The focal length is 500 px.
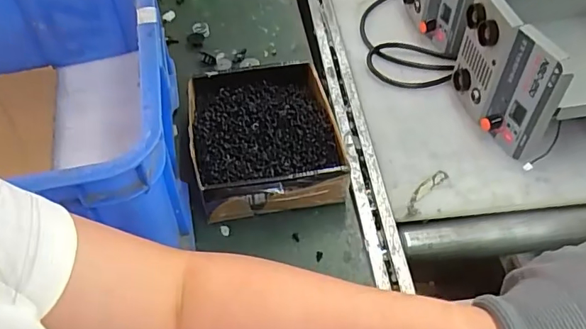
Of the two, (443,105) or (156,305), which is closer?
(156,305)

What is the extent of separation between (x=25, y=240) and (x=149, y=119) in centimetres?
15.7

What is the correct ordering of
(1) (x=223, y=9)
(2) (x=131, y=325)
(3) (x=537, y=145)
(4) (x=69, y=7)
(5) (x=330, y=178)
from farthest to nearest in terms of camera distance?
(1) (x=223, y=9)
(4) (x=69, y=7)
(3) (x=537, y=145)
(5) (x=330, y=178)
(2) (x=131, y=325)

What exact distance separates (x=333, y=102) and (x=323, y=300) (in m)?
0.422

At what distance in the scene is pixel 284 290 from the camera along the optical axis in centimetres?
33.2

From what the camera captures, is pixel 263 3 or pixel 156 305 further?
pixel 263 3

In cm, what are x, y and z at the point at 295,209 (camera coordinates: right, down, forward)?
(0.3, 5.2, 56.9)

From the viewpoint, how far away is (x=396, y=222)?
1.871 ft

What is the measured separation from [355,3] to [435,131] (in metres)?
0.320

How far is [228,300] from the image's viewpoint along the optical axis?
0.329m

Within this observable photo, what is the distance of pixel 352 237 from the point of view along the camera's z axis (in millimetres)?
555

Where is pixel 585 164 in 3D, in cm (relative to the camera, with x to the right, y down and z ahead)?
(37.0, 0.0, 62.6)

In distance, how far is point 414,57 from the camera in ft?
2.490

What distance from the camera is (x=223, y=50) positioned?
76.4 centimetres

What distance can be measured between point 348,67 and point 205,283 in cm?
49.7

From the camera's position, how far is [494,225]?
23.14 inches

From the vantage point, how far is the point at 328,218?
56.6 centimetres

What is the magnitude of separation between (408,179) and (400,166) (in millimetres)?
21

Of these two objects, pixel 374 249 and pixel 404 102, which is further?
pixel 404 102

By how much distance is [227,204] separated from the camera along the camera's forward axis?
538 mm

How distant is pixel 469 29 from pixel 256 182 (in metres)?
0.348

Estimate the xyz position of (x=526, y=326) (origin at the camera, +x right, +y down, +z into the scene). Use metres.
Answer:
(0.135, 0.094, 0.288)

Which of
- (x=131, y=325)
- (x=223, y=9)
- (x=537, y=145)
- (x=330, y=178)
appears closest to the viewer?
(x=131, y=325)
